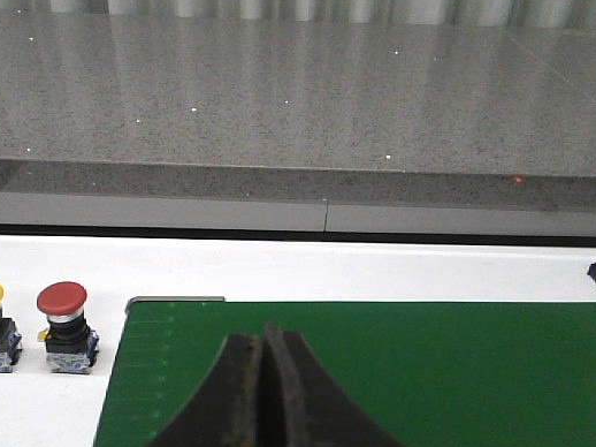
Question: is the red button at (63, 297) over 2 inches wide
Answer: no

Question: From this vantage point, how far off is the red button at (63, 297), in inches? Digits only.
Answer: 17.8

